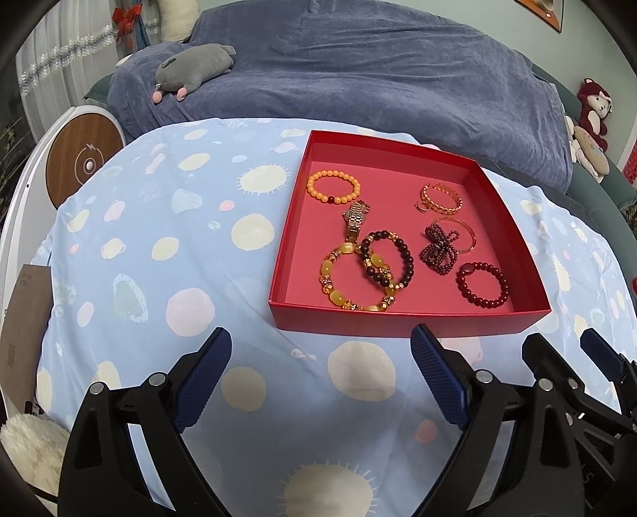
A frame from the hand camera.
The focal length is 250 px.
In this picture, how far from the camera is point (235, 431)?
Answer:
~5.1 in
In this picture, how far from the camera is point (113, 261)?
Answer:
~8.1 in
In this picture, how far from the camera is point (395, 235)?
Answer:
~9.3 in
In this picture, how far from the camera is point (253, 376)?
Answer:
~6.2 in
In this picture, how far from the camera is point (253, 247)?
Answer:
~9.0 in
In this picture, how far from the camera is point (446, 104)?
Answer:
~29.8 in
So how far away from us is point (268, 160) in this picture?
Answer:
~12.7 in
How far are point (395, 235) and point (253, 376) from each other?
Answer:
~7.2 in
